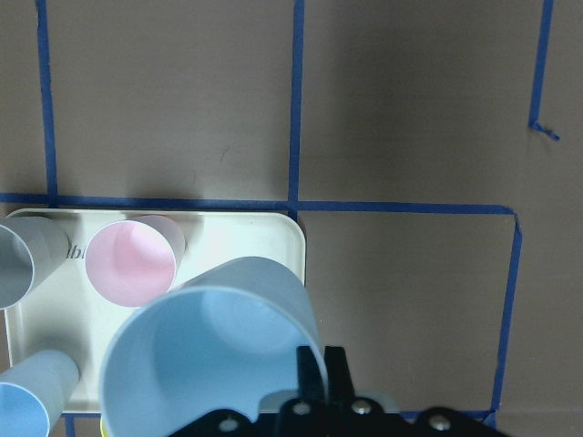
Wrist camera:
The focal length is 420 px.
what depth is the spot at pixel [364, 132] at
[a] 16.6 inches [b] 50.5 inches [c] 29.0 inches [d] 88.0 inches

a

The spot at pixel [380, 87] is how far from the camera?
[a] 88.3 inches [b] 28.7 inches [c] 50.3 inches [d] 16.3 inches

d

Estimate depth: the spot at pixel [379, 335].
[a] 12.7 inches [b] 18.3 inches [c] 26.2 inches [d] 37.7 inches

b

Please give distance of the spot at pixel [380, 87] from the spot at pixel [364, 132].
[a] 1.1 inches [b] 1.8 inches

b

